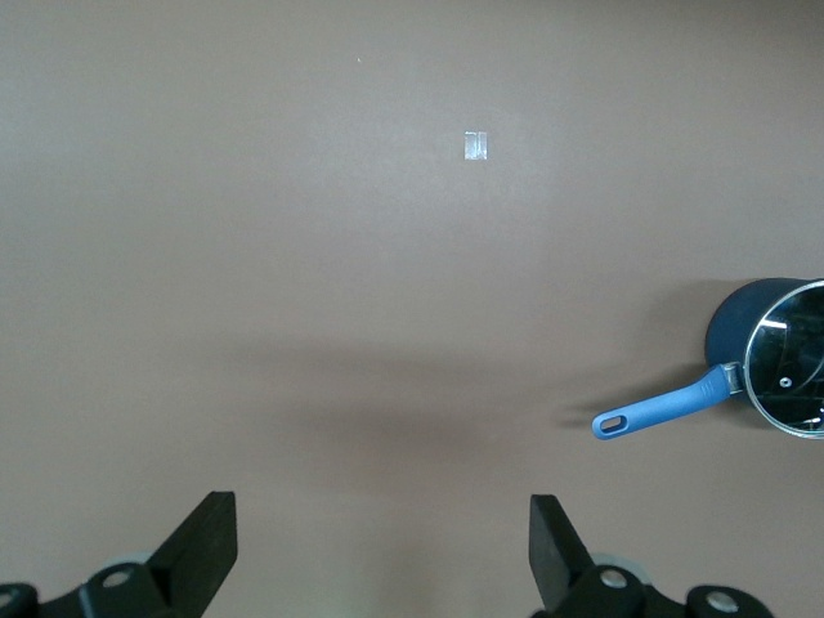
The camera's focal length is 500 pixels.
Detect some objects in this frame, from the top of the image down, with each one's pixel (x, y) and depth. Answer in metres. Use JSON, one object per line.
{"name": "blue saucepan", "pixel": [765, 343], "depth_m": 0.539}
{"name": "glass pot lid", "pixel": [784, 355], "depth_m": 0.536}

